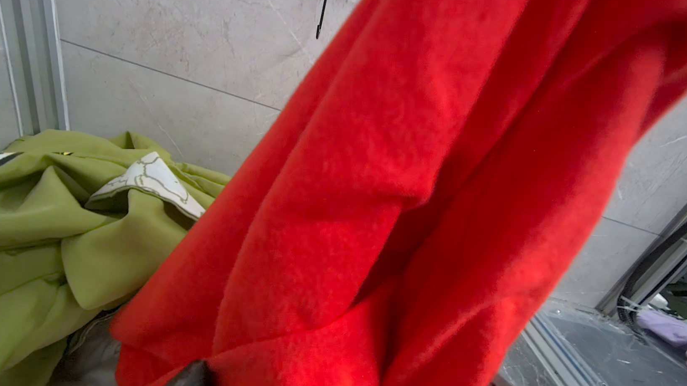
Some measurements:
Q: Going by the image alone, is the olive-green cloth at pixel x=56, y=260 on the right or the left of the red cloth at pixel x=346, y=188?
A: left
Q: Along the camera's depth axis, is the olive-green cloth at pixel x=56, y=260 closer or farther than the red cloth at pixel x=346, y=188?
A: farther
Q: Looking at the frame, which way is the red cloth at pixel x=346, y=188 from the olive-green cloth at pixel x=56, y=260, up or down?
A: up
